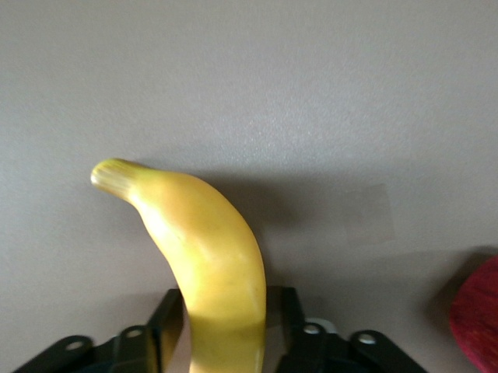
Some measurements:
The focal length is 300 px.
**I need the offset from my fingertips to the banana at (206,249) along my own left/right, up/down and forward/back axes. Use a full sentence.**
The end effector reaches the banana at (206,249) with its fingertips after moving 1 cm left, 4 cm up and 4 cm back.

